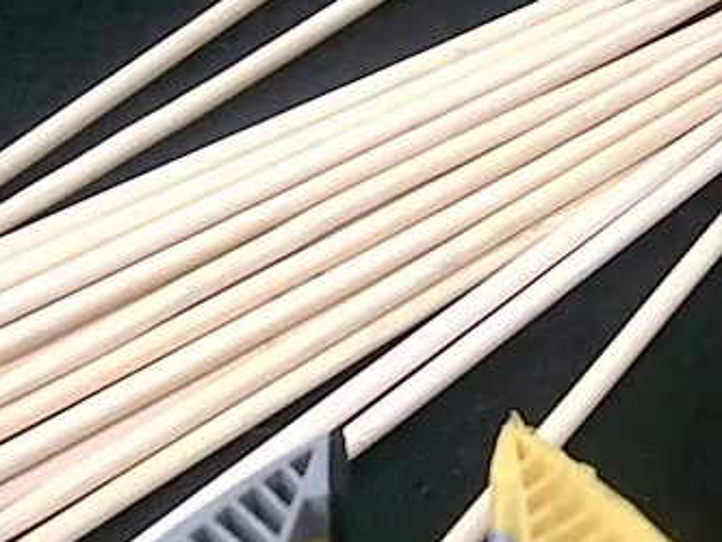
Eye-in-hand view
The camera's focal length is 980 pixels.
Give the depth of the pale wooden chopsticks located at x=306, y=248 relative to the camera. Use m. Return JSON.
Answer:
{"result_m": 0.196}
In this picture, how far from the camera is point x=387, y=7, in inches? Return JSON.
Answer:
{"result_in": 9.1}
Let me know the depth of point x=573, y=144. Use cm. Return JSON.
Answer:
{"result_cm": 20.5}
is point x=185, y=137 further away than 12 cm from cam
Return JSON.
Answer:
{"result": true}
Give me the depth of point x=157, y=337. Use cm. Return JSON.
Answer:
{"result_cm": 18.7}
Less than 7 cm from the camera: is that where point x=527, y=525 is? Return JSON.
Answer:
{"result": false}
